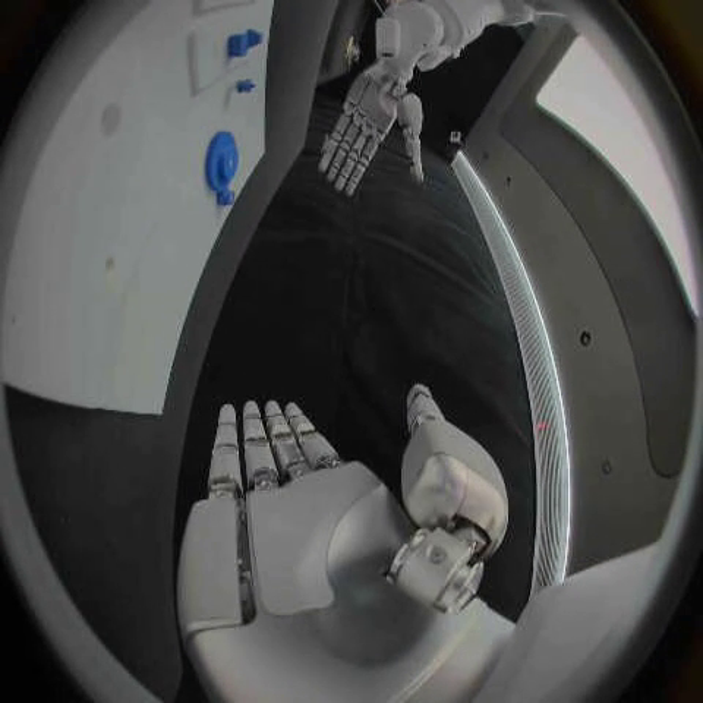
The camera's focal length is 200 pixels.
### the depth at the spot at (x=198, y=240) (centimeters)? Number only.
18.2

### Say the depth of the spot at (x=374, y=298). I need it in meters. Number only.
0.754

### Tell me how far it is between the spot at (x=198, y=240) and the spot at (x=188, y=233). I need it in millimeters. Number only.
26

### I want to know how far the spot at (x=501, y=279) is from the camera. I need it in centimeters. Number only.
133.3

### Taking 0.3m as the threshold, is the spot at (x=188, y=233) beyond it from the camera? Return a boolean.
false

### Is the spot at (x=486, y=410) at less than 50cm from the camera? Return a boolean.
false

